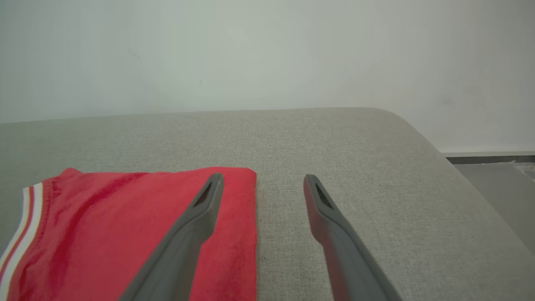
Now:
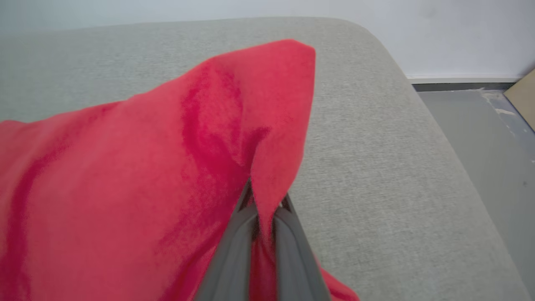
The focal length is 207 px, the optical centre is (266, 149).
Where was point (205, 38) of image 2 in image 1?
[291, 117]
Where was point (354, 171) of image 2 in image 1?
[403, 193]
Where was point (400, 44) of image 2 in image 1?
[425, 125]
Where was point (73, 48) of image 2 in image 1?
[213, 120]
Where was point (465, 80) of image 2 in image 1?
[494, 155]
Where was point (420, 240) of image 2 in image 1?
[458, 237]
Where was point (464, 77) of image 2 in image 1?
[492, 152]
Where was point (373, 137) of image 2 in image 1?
[413, 175]
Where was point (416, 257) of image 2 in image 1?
[457, 246]
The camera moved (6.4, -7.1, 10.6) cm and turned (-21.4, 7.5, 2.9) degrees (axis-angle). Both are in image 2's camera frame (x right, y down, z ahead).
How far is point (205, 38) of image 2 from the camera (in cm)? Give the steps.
In image 1: (291, 117)
Lens distortion: small
With the camera's turn undone = (291, 117) rotated by (21.4, -7.5, -2.9) degrees = (261, 28)
Disparity in x = 261 − 205 = 56 px
Pixels from centre = 261 − 266 = -5 px
Depth = (focal length × move right − pixels from centre × move ahead) ÷ disparity = (207 × 6.4 − (-5) × 10.6) ÷ 56 = (1324.8 − (-53)) ÷ 56 = 1377.8 ÷ 56 = 24.6 cm
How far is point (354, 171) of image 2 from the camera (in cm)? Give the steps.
In image 1: (403, 193)
Lens distortion: small
With the camera's turn undone = (403, 193) rotated by (21.4, -7.5, -2.9) degrees = (367, 108)
Disparity in y = 108 − 171 = -63 px
Pixels from centre = 108 − 149 = -41 px
Depth = (focal length × move down − pixels from centre × move ahead) ÷ disparity = (207 × (-7.1) − (-41) × 10.6) ÷ (-63) = (-1469.7 − (-434.6)) ÷ (-63) = -1035.1 ÷ (-63) = 16.4 cm
